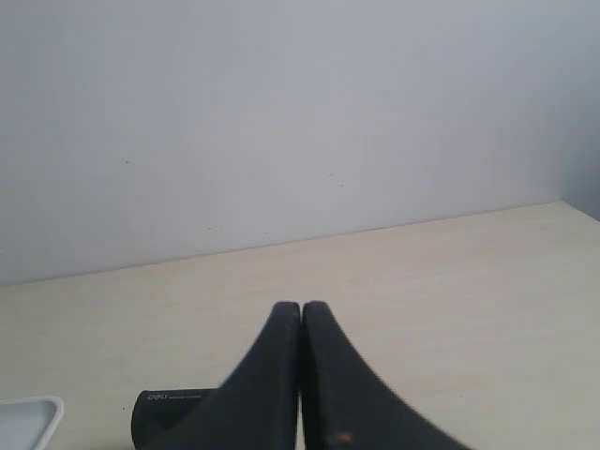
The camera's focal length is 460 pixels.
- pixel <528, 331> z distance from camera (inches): 18
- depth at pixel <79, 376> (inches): 19
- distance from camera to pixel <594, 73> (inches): 25
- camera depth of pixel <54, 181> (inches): 26
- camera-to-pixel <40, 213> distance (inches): 26
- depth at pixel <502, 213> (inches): 28
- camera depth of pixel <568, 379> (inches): 15
